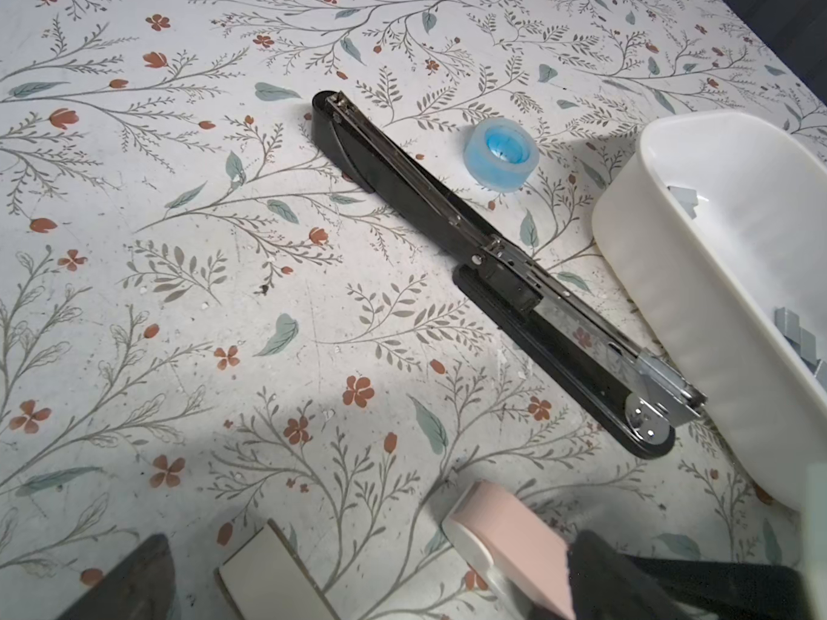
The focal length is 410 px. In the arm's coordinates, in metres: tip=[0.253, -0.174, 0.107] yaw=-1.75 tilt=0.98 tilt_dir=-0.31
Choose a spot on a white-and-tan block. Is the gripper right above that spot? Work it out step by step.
White-and-tan block: pixel (285, 602)
Spot straight below the gripper: (322, 561)
Error right in the image ≈ -0.016 m
Error up in the image ≈ -0.012 m
Image right, in the arm's axes = (cos(yaw), sin(yaw)) = (cos(-1.75), sin(-1.75)) = (-0.178, -0.984)
Image up, in the arm's axes = (-sin(yaw), cos(yaw)) = (0.984, -0.178)
Move = error right × image right + error up × image up = -0.016 × (-0.178, -0.984) + (-0.012) × (0.984, -0.178) = (-0.009, 0.018) m
New position = tip + move = (0.253, -0.174) + (-0.009, 0.018) = (0.244, -0.156) m
Distance to move = √((-0.009)² + 0.018²) = 0.02012 m
Lined up (within 0.02 m)? 0.02012 ≥ 0.02, so no
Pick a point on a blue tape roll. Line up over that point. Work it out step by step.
Blue tape roll: pixel (501, 151)
Spot straight below the gripper: (322, 561)
Error right in the image ≈ 0.123 m
Error up in the image ≈ 0.255 m
Image right, in the arm's axes = (cos(yaw), sin(yaw)) = (cos(-1.75), sin(-1.75)) = (-0.178, -0.984)
Image up, in the arm's axes = (-sin(yaw), cos(yaw)) = (0.984, -0.178)
Move = error right × image right + error up × image up = 0.123 × (-0.178, -0.984) + 0.255 × (0.984, -0.178) = (0.229, -0.166) m
New position = tip + move = (0.253, -0.174) + (0.229, -0.166) = (0.482, -0.340) m
Distance to move = √(0.229² + (-0.166)²) = 0.283 m
Lined up before the move (within 0.02 m)? 0.283 ≥ 0.02, so no
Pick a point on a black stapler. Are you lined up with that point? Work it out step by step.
Black stapler: pixel (480, 255)
Spot straight below the gripper: (322, 561)
Error right in the image ≈ 0.082 m
Error up in the image ≈ 0.145 m
Image right, in the arm's axes = (cos(yaw), sin(yaw)) = (cos(-1.75), sin(-1.75)) = (-0.178, -0.984)
Image up, in the arm's axes = (-sin(yaw), cos(yaw)) = (0.984, -0.178)
Move = error right × image right + error up × image up = 0.082 × (-0.178, -0.984) + 0.145 × (0.984, -0.178) = (0.128, -0.106) m
New position = tip + move = (0.253, -0.174) + (0.128, -0.106) = (0.381, -0.280) m
Distance to move = √(0.128² + (-0.106)²) = 0.166 m
Lined up (within 0.02 m)? 0.166 ≥ 0.02, so no
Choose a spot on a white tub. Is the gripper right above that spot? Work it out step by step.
White tub: pixel (670, 287)
Spot straight below the gripper: (322, 561)
Error right in the image ≈ 0.199 m
Error up in the image ≈ 0.134 m
Image right, in the arm's axes = (cos(yaw), sin(yaw)) = (cos(-1.75), sin(-1.75)) = (-0.178, -0.984)
Image up, in the arm's axes = (-sin(yaw), cos(yaw)) = (0.984, -0.178)
Move = error right × image right + error up × image up = 0.199 × (-0.178, -0.984) + 0.134 × (0.984, -0.178) = (0.096, -0.220) m
New position = tip + move = (0.253, -0.174) + (0.096, -0.220) = (0.349, -0.394) m
Distance to move = √(0.096² + (-0.220)²) = 0.240 m
Lined up (within 0.02 m)? 0.240 ≥ 0.02, so no
